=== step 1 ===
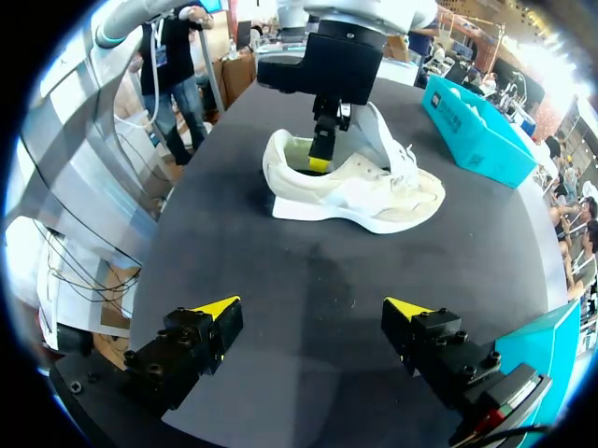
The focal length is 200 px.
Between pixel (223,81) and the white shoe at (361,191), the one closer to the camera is the white shoe at (361,191).
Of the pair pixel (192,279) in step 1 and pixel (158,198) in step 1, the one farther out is pixel (158,198) in step 1.
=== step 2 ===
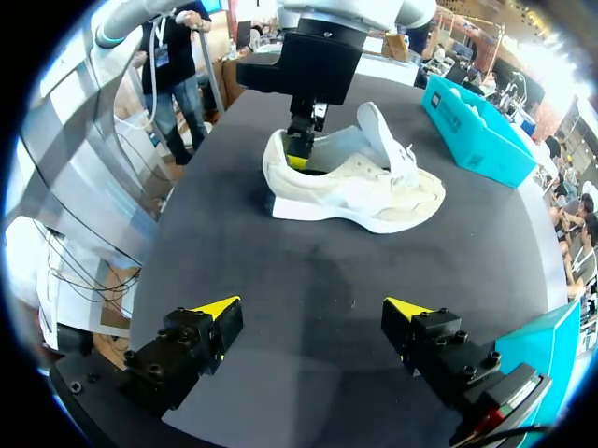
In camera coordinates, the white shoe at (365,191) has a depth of 240 mm.
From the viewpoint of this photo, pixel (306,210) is 284 mm away.
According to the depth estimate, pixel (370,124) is 205 mm from the camera.
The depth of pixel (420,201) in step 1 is 251 mm.
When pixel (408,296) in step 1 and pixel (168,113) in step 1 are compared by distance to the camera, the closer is pixel (408,296) in step 1.
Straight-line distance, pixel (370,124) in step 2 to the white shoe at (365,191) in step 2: 86 mm.
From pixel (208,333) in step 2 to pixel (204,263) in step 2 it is 228 mm.
